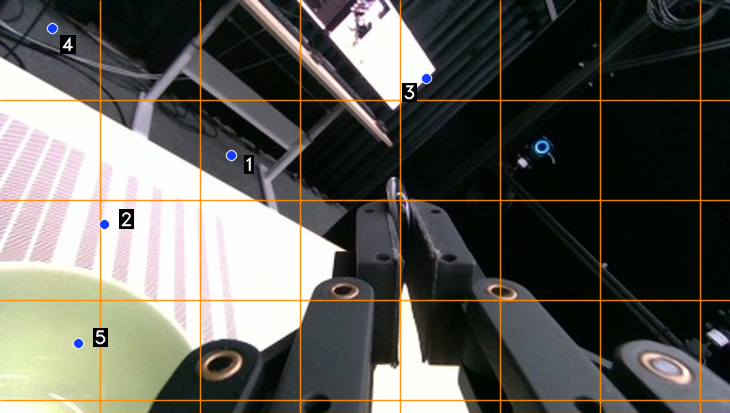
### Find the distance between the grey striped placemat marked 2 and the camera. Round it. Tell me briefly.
1 ft or so.

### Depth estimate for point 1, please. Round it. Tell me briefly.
Close to 7 ft.

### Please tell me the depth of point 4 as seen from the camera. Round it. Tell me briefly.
About 5 ft from the camera.

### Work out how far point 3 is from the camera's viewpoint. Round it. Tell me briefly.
Depth: 7 ft.

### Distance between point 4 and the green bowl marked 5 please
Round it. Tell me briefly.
Just about 6 ft.

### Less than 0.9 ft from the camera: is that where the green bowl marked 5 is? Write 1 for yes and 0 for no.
1

